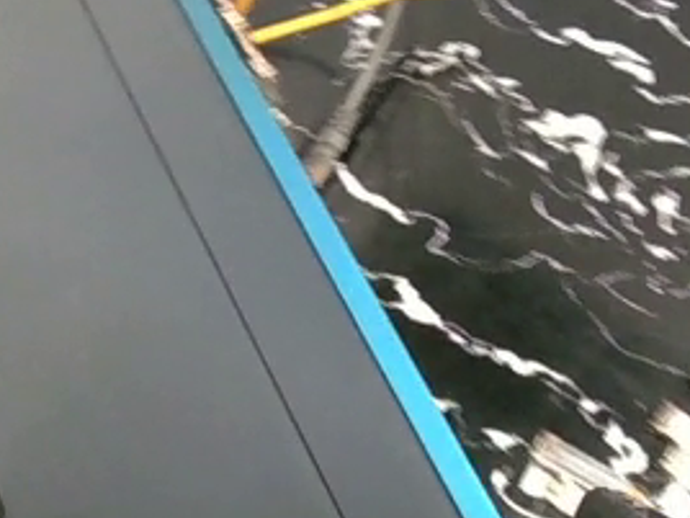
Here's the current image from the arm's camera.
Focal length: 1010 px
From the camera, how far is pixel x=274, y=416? 156 mm
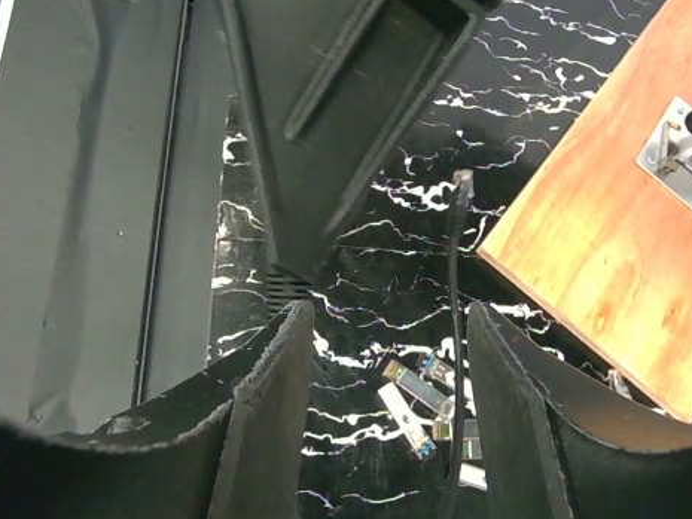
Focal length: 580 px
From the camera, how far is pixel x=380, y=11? 139 mm
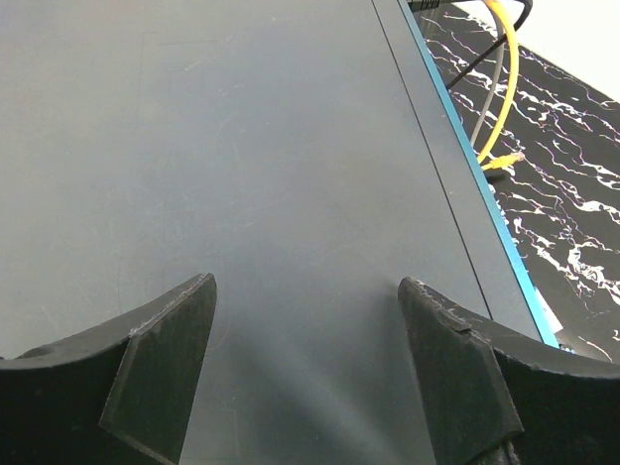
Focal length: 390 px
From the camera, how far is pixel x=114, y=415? 75 mm
